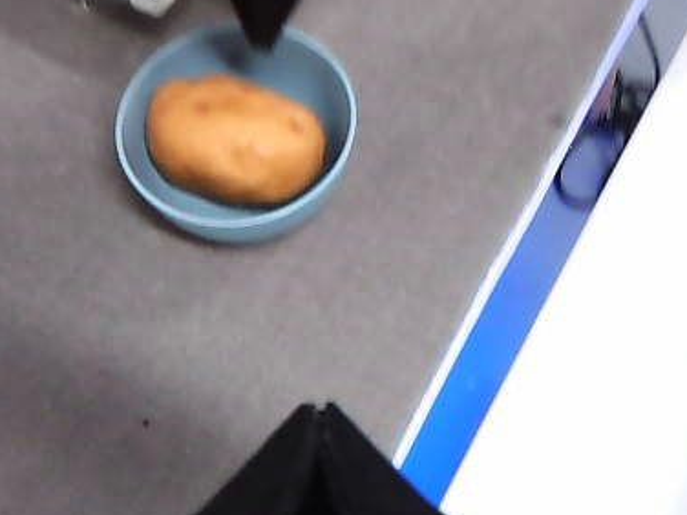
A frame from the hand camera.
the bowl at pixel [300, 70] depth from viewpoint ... 43.8 cm
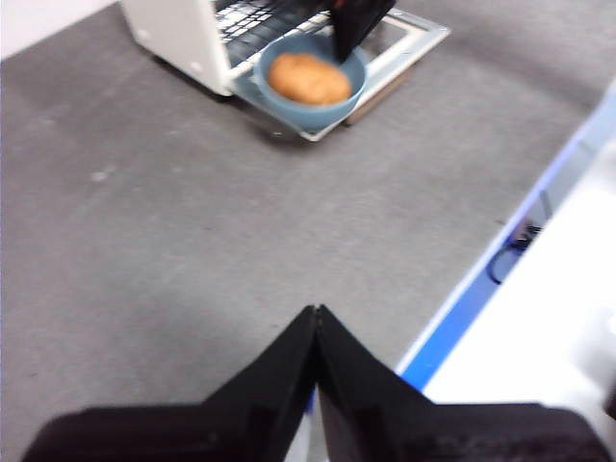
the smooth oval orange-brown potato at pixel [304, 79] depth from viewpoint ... 51.6 cm
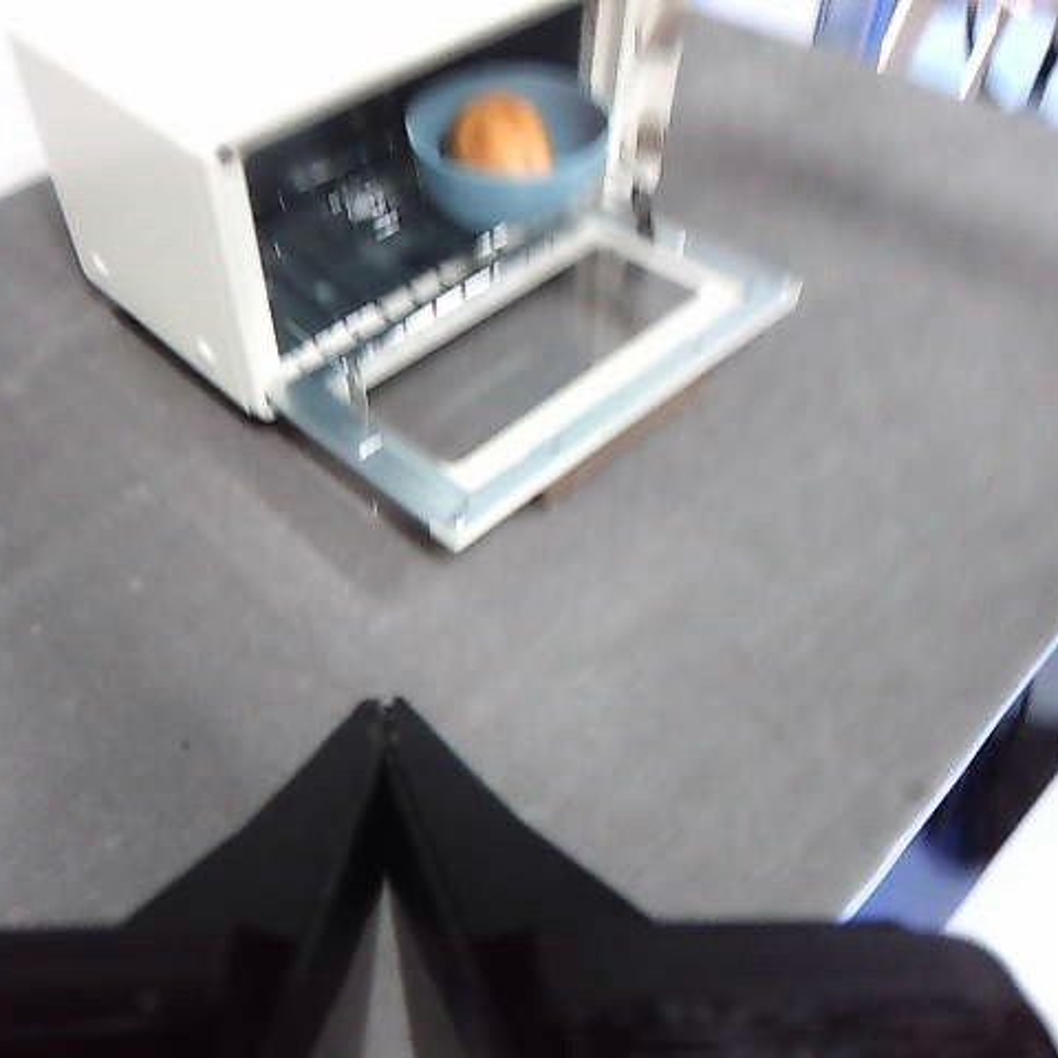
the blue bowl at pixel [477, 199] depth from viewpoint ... 62.5 cm
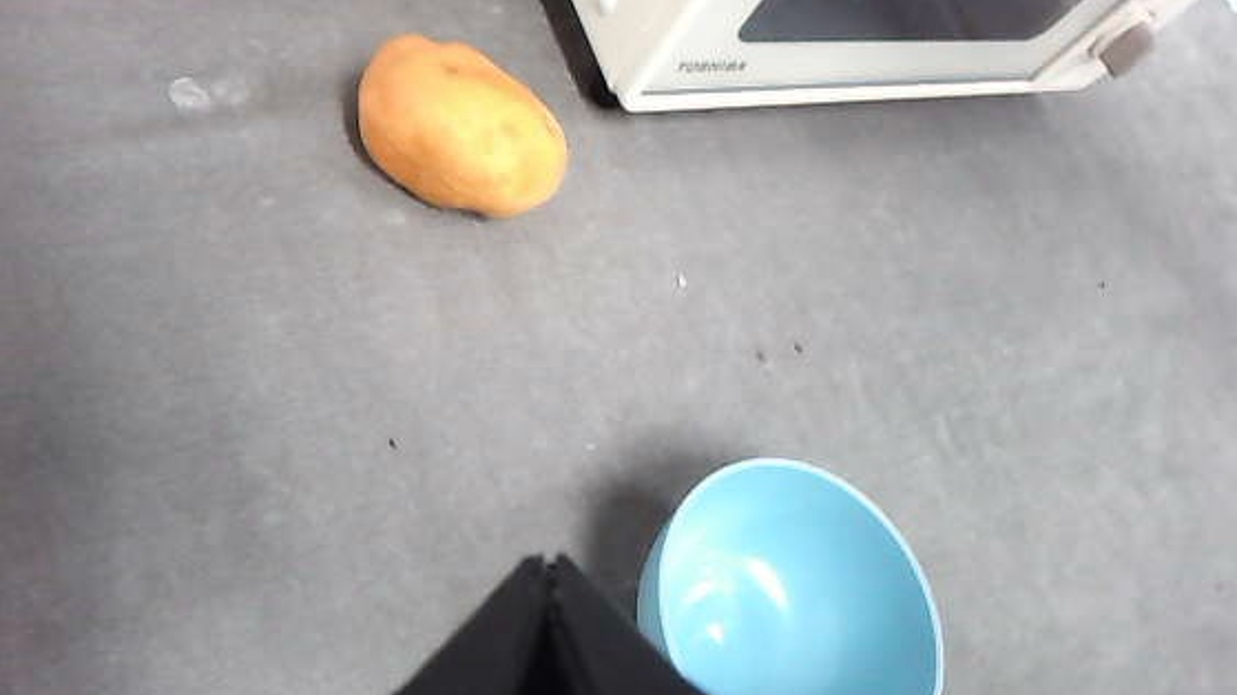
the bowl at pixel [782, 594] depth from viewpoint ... 41.6 cm
